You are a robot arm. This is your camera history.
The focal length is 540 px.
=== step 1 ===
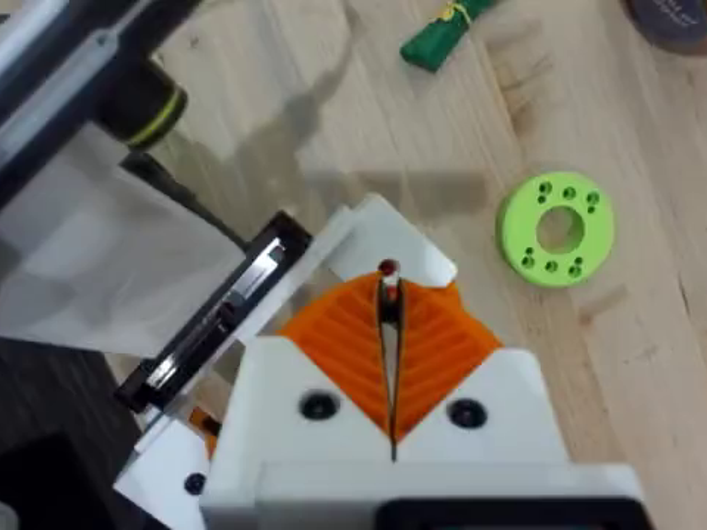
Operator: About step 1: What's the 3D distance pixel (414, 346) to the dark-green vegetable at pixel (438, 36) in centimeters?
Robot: ~28.5 cm.
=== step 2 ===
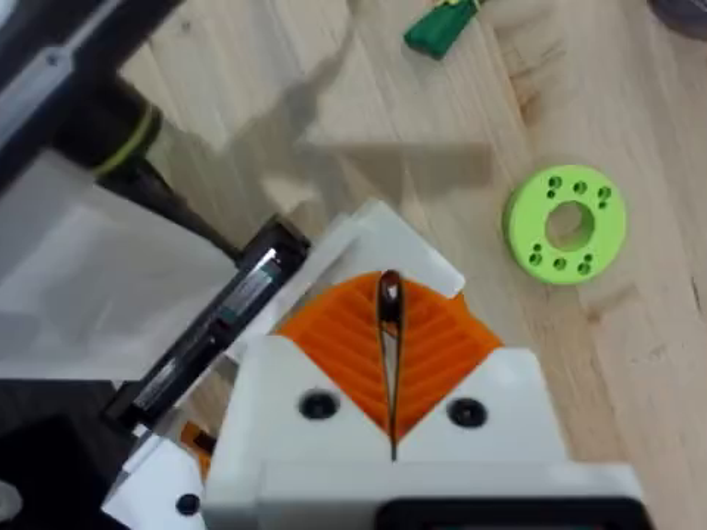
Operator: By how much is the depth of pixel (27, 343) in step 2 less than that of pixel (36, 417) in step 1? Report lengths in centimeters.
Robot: 119.9 cm.
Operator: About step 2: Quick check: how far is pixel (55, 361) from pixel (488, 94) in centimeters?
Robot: ~32.6 cm.
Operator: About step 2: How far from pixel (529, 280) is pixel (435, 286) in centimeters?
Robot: ~21.2 cm.
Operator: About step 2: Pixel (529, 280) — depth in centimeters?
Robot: ~41.3 cm.
